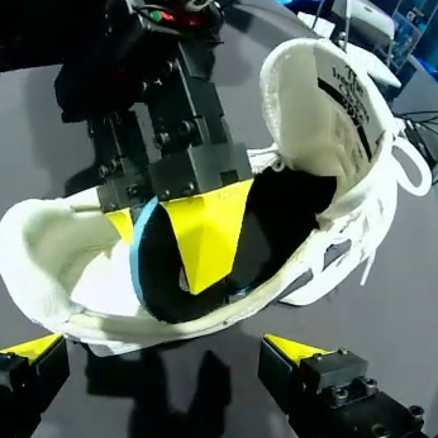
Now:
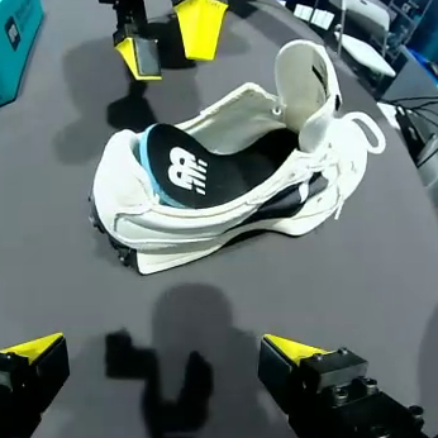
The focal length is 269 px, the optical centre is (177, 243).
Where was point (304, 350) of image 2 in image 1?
on the gripper
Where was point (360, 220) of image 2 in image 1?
[378, 275]
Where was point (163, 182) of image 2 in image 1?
moved
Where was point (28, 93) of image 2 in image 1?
out of view
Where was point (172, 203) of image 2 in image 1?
moved
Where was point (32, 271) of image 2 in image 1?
out of view
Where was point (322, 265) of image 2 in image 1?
[329, 338]
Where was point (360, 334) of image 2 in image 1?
hidden
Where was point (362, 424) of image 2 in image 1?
on the gripper
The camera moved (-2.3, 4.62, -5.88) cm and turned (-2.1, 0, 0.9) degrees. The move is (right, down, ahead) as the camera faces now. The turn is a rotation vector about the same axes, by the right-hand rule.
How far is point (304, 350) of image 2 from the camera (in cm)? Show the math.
In image 1: it moves with the camera, so can't triangulate
Depth ≈ 8.4 cm
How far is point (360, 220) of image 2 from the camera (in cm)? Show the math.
In image 1: (378, 275)
Lens distortion: too large to triangulate
Depth ≈ 26.0 cm
